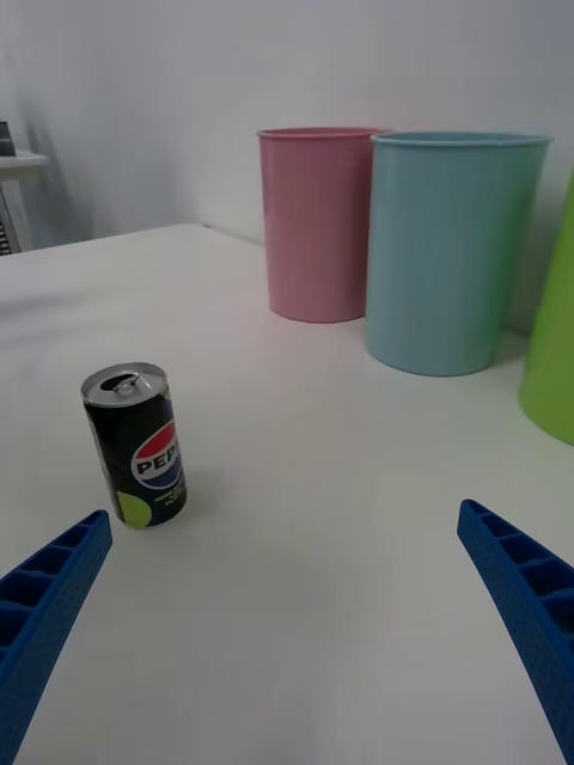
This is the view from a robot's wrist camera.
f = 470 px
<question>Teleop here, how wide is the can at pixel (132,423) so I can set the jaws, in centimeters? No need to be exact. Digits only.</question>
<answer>5</answer>
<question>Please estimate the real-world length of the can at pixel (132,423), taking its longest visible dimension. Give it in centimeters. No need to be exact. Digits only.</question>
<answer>11</answer>
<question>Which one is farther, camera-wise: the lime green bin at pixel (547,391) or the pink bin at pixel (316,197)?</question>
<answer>pink bin</answer>
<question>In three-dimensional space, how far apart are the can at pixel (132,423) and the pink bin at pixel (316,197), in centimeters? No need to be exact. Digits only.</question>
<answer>37</answer>
